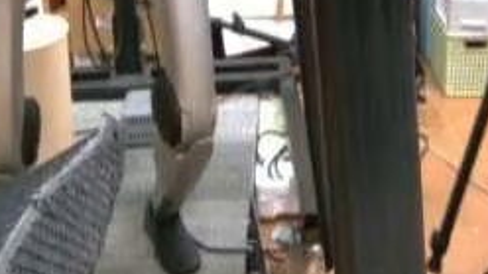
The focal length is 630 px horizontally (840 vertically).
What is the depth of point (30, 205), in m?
0.090
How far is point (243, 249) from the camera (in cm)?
126.8
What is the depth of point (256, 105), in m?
1.901
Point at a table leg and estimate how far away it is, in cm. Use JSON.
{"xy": [361, 6], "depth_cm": 27.2}
